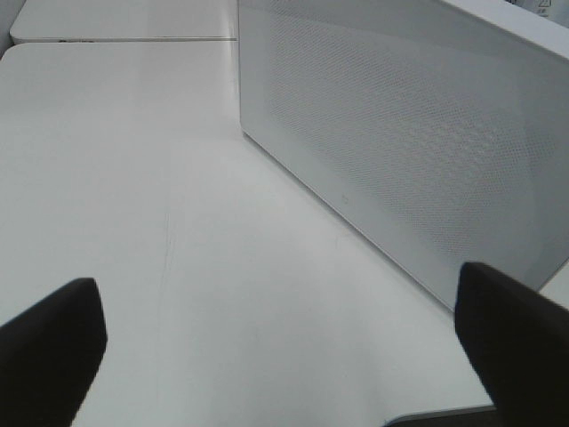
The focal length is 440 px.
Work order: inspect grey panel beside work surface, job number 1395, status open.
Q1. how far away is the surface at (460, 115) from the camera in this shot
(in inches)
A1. 11.4

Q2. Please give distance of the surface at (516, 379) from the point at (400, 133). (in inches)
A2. 10.3

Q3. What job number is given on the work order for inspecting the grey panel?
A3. Job number 1395.

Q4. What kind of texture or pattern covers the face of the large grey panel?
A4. It is covered in a fine, regular pattern of tiny dots.

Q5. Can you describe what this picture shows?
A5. A pale, smooth work surface seen from above, with a large grey panel with a finely dotted surface standing at the upper right and dark gripper fingers at the lower corners.

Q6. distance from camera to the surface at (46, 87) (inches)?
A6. 23.8

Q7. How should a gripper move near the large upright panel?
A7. Slowly, without bumping or scraping it.

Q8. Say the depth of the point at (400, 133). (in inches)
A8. 13.4

